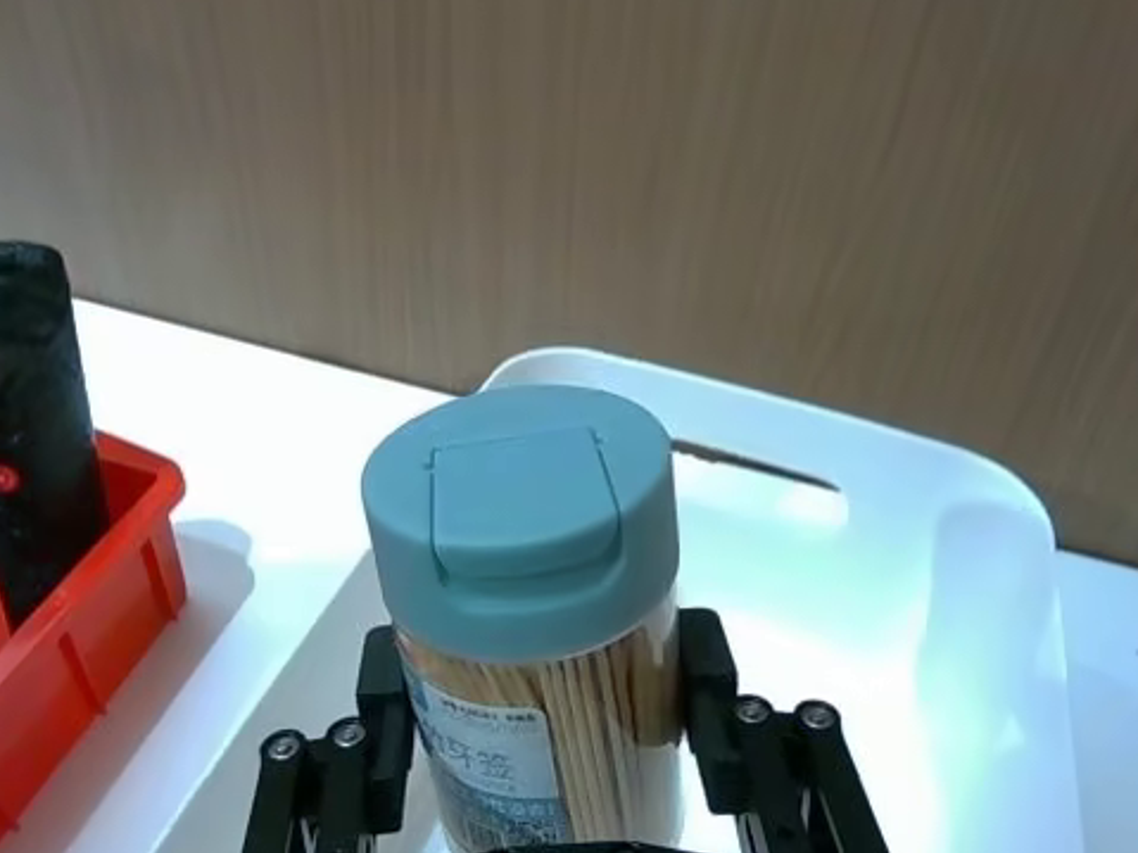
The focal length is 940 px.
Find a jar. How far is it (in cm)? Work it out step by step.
Position in the image: (519, 502)
Edge pixels: (396, 626), (673, 610)
Size in pixels = sqrt((673 - 396)^2 + (626 - 610)^2) = 277 px
Real size ≈ 4.0 cm
Depth = focal length * real size / size in pixels = 940 * 4.0 / 277 = 13.6 cm
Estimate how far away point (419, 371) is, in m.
0.524
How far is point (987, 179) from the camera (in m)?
0.358
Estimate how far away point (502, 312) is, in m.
0.478
